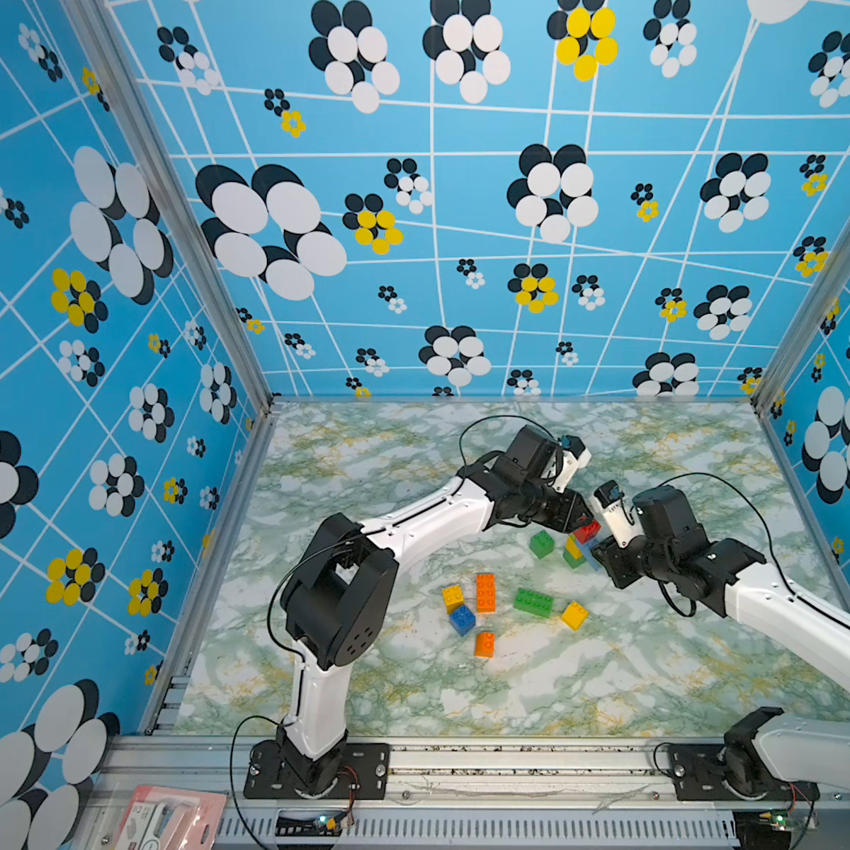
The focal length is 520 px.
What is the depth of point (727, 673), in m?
0.84
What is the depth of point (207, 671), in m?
0.85
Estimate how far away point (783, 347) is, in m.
1.13
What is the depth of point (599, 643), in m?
0.87
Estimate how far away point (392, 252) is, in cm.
98.2
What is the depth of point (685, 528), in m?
0.65
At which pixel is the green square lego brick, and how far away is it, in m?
(542, 544), 0.954 m
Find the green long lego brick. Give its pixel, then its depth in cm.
(526, 601), 90.1 cm
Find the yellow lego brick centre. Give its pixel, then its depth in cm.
(574, 616), 88.5 cm
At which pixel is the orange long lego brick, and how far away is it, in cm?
(486, 586), 92.3 cm
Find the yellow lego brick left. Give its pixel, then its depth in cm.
(452, 597), 88.8 cm
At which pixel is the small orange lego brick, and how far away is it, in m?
(485, 643), 0.849 m
